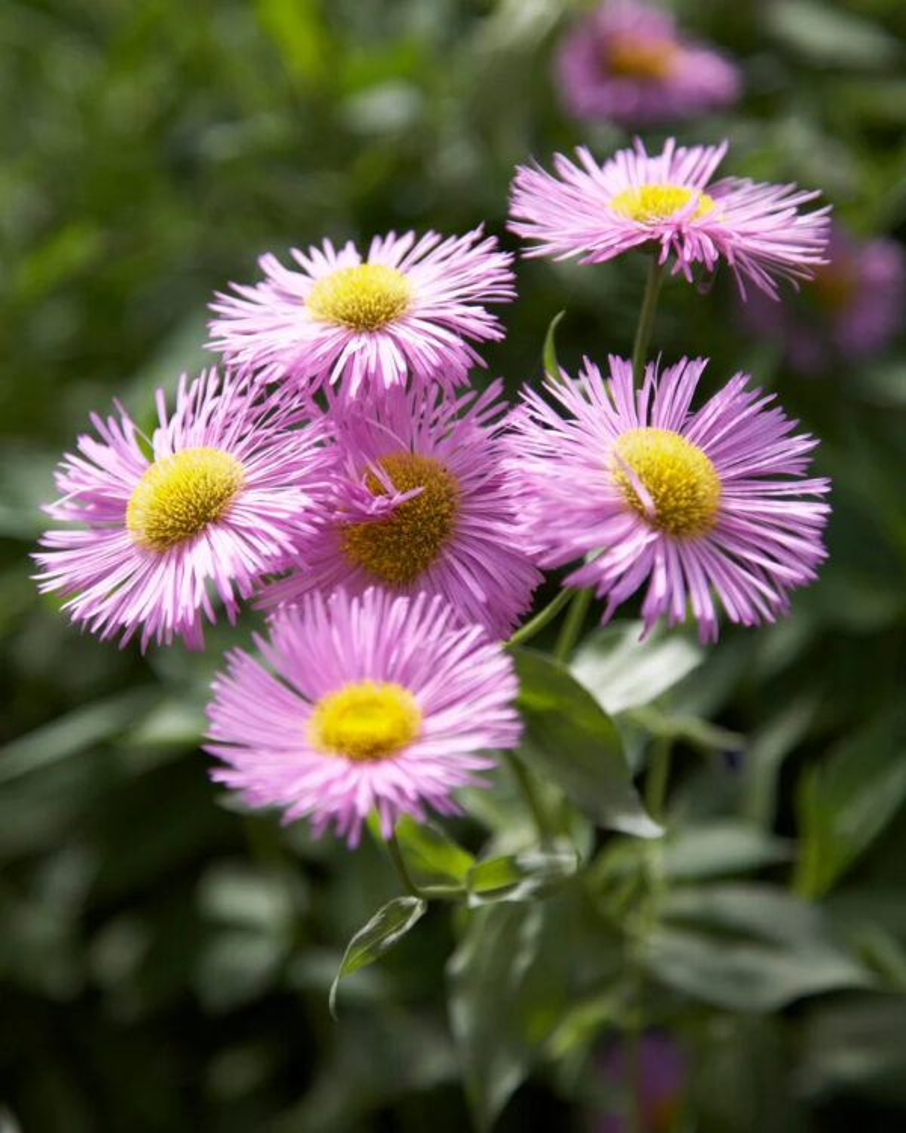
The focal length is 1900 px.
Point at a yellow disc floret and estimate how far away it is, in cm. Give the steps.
Pixel: (406, 520)
Edges: (375, 574), (438, 461)
Size in pixels = sqrt((438 - 375)**2 + (574 - 461)**2) = 129 px
True size ~ 1.5 cm
Distance from the camera = focal length * true size / size in pixels = 1900 * 1.5 / 129 = 22.1 cm
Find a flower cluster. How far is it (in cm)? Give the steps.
Pixel: (435, 487)
Edges: (97, 632), (822, 257)
Size in pixels = sqrt((822 - 97)**2 + (632 - 257)**2) = 816 px
True size ~ 9.3 cm
Distance from the camera = focal length * true size / size in pixels = 1900 * 9.3 / 816 = 21.7 cm
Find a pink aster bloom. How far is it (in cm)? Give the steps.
Pixel: (669, 213)
Edges: (512, 192), (826, 234)
Size in pixels = sqrt((826 - 512)**2 + (234 - 192)**2) = 317 px
True size ~ 3.9 cm
Distance from the camera = focal length * true size / size in pixels = 1900 * 3.9 / 317 = 23.4 cm
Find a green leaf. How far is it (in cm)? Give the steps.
Pixel: (748, 949)
Edges: (651, 937), (869, 973)
Size in pixels = sqrt((869 - 651)**2 + (973 - 937)**2) = 221 px
True size ~ 3.4 cm
Distance from the camera = focal length * true size / size in pixels = 1900 * 3.4 / 221 = 29.2 cm
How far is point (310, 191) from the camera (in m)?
0.394
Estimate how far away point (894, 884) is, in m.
0.332
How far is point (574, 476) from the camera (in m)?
0.207
